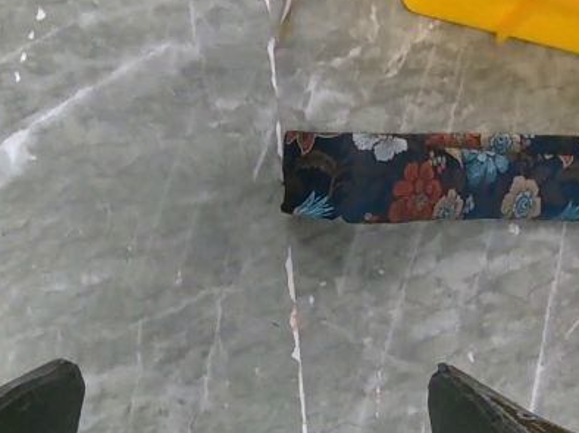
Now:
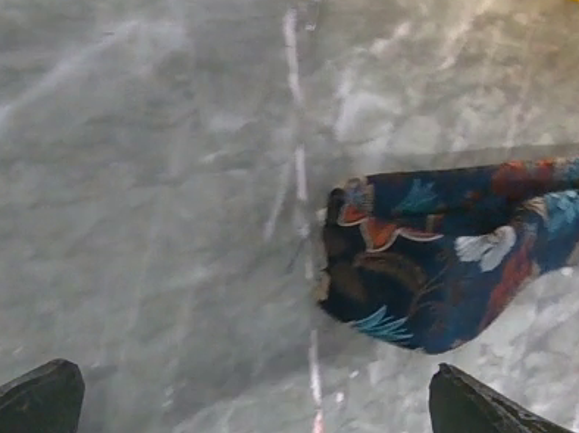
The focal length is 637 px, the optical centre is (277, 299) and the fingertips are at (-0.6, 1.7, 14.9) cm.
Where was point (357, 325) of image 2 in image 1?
[300, 209]
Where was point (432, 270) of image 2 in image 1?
[340, 158]
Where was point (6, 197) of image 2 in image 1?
[83, 138]
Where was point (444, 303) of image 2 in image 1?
[352, 182]
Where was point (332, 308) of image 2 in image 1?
[286, 205]
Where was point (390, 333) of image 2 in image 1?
[319, 209]
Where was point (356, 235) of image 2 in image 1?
[295, 147]
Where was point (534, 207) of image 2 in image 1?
[445, 149]
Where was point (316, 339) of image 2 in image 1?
[291, 253]
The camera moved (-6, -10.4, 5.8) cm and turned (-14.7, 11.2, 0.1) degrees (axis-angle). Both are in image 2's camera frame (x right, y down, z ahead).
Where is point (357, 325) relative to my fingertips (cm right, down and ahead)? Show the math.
Match in image 1: (300, 209)
Lens distortion: small
With the camera's turn undone = (300, 209) rotated by (14.7, -11.2, -0.1) degrees = (171, 29)
Parallax in y = 29 − 325 = -296 px
Pixels from centre = 29 − 299 = -270 px
Depth = (focal length × move down − pixels from centre × move ahead) / parallax = (637 × (-10.4) − (-270) × 5.8) / (-296) = (-6624.8 − (-1566)) / (-296) = -5058.8 / (-296) = 17.1 cm
Right of the camera = (x − centre x) × depth / focal length = (357 − 277) × 17.1 / 637 = 2.1 cm
Down from the camera = (y − centre y) × depth / focal length = (325 − 299) × 17.1 / 637 = 0.7 cm
Offset = (right, down, depth) − fingertips = (2.1, 0.7, 17.1) − (-0.6, 1.7, 14.9) = (2.7, -1.0, 2.2) cm
Between the fingers? no
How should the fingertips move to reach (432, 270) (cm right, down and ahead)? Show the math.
Match in image 1: (340, 158)
Lens distortion: small
With the camera's turn undone = (340, 158) rotated by (14.7, -11.2, -0.1) degrees = (214, -29)
Parallax in y = -29 − 270 = -299 px
Pixels from centre = -29 − 299 = -328 px
Depth = (focal length × move down − pixels from centre × move ahead) / parallax = (637 × (-10.4) − (-328) × 5.8) / (-299) = (-6624.8 − (-1902.4)) / (-299) = -4722.4 / (-299) = 15.8 cm
Right of the camera = (x − centre x) × depth / focal length = (432 − 277) × 15.8 / 637 = 3.8 cm
Down from the camera = (y − centre y) × depth / focal length = (270 − 299) × 15.8 / 637 = -0.7 cm
Offset = (right, down, depth) − fingertips = (3.8, -0.7, 15.8) − (-0.6, 1.7, 14.9) = (4.4, -2.4, 0.9) cm
Between the fingers? no
